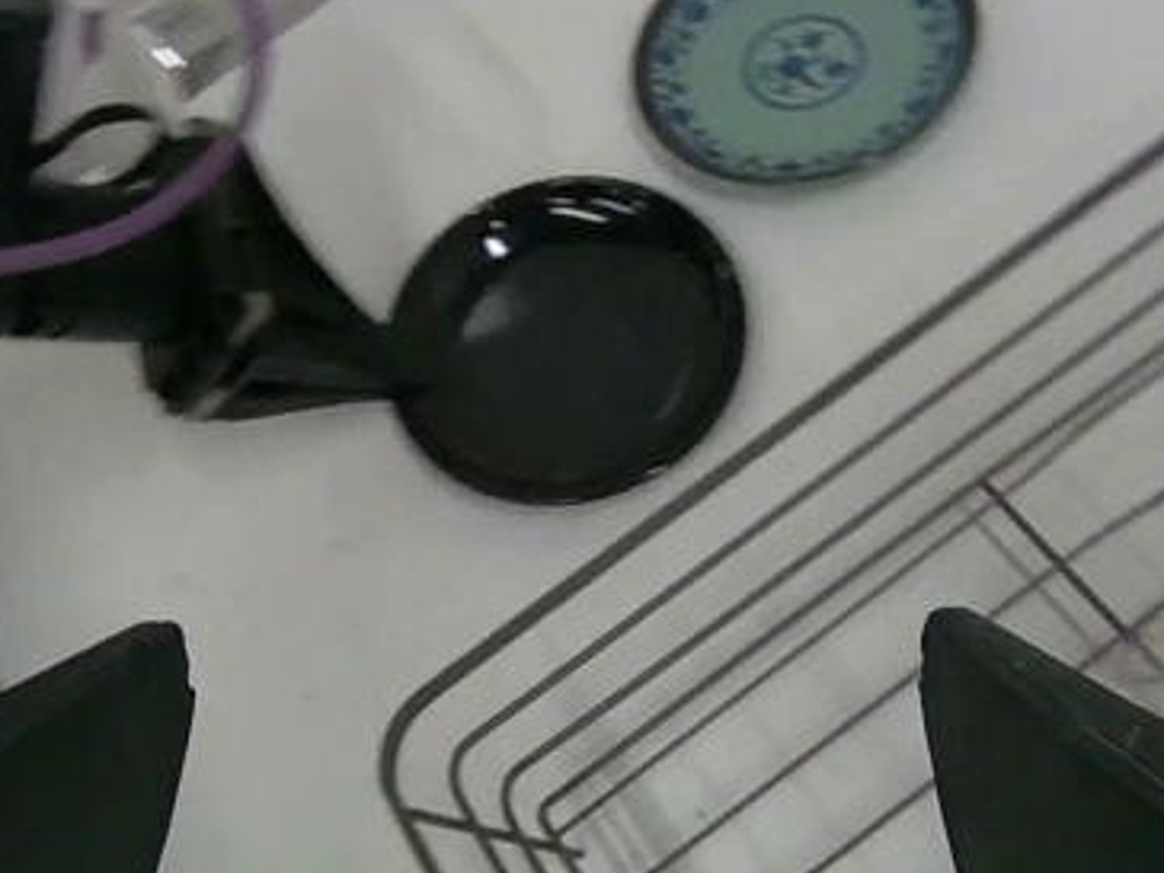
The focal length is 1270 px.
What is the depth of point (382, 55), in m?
0.634
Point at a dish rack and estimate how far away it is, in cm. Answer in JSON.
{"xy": [666, 804], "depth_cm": 44.3}
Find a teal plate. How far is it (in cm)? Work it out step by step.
Pixel: (817, 39)
Edges: (637, 47), (973, 47)
Apparent span = 973 − 637 = 336 px
Actual span ≈ 14.7 cm
Distance from the camera = focal length × actual span ÷ apparent span = 1270 × 14.7 ÷ 336 = 55.6 cm
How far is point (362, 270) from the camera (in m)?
0.579
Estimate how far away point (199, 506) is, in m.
0.549
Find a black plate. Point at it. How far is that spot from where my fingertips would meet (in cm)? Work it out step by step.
Where the fingertips would meet: at (553, 643), depth ≈ 14.9 cm
Black plate: at (574, 318), depth ≈ 53.1 cm
Forward = object depth − fingertip depth = 53.1 − 14.9 = 38.2 cm
Right of the fingertips ≈ -0.5 cm
Down from the fingertips ≈ -8.7 cm
Straight-line distance = √(forward² + right² + down²) = √(38.2² + (-0.5)² + (-8.7)²) = 39.2 cm
